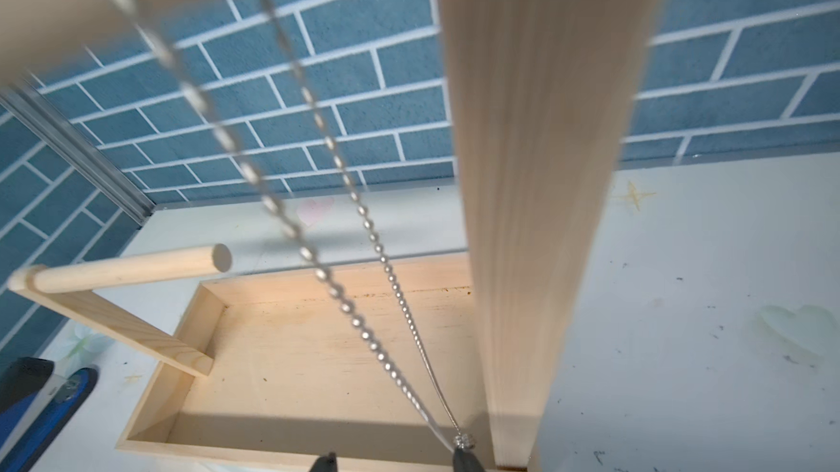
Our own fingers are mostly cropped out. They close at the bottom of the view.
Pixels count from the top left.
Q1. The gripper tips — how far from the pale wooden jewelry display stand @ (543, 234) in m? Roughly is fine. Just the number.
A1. 0.08

